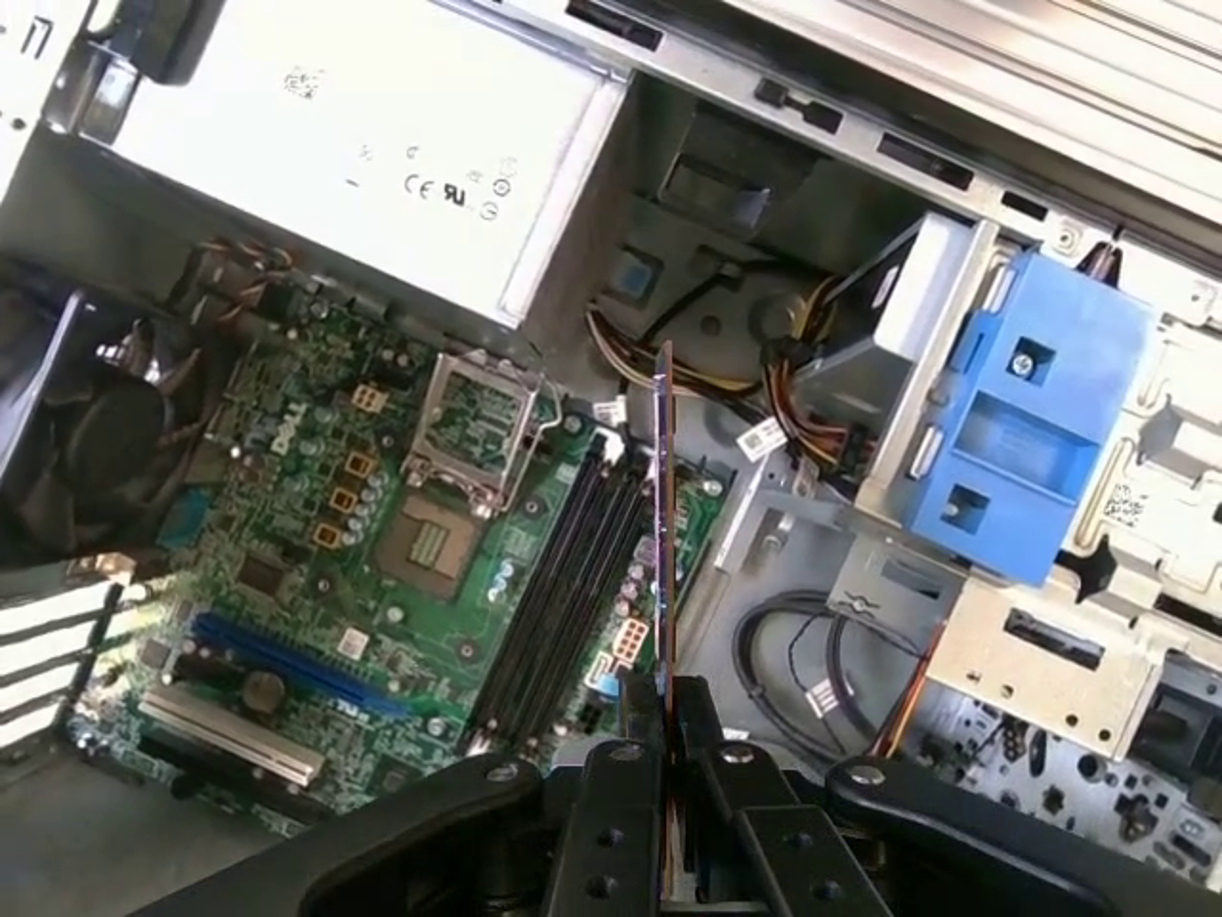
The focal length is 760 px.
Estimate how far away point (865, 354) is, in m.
0.225
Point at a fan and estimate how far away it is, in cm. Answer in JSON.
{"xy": [100, 459], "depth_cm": 25.8}
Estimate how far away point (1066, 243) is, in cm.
20.2
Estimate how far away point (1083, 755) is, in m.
0.278
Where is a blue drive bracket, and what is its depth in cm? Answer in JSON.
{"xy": [1041, 371], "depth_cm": 20.2}
